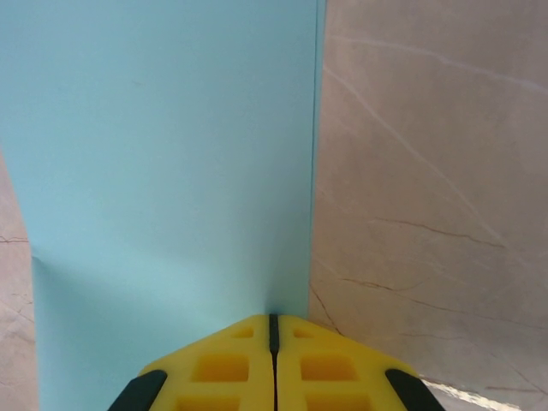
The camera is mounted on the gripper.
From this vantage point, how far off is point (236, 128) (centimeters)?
7.3 cm
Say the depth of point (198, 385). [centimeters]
5.8 cm
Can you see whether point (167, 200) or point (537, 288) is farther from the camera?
Point (167, 200)
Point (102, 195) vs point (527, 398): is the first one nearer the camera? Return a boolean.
False
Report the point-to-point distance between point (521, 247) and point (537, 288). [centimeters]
1.0 cm
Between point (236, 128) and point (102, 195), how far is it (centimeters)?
4.8 cm
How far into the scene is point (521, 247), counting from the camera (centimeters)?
6.2 cm
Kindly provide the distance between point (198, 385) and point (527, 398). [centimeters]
7.2 cm
